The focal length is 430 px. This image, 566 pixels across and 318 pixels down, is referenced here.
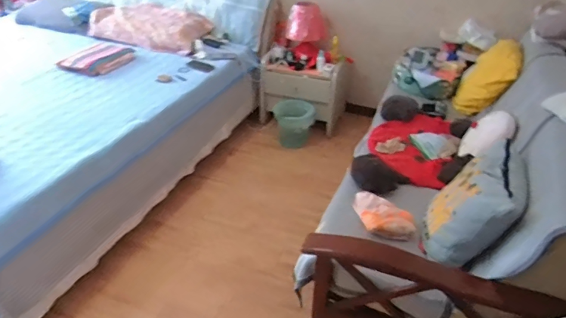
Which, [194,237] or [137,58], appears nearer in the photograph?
[194,237]

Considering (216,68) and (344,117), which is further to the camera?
(344,117)

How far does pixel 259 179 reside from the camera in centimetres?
238.6

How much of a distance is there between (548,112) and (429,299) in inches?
29.71

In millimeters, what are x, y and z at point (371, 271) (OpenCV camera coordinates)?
(269, 340, 1290)

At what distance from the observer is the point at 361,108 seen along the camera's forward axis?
288.8 centimetres

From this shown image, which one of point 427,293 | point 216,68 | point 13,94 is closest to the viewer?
point 427,293

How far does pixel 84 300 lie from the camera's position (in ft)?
5.728

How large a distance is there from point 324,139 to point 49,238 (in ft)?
5.503

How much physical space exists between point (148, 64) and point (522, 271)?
217.3 cm

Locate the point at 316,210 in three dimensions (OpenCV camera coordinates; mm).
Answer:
(173, 266, 2209)

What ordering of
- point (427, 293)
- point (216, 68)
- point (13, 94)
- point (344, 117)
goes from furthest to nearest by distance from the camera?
point (344, 117) > point (216, 68) > point (13, 94) > point (427, 293)

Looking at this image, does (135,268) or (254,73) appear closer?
(135,268)

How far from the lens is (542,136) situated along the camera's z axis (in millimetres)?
1264

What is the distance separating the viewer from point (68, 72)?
2362 millimetres

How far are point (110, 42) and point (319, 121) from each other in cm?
134.1

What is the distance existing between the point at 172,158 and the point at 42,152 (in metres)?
0.663

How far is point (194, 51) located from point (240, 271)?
140.8cm

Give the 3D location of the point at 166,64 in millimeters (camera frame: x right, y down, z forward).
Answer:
(-666, -539, 2549)

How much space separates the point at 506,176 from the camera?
1320 mm

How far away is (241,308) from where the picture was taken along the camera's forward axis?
176.9 cm

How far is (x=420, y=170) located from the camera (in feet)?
5.702

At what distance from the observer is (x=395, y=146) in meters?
1.856
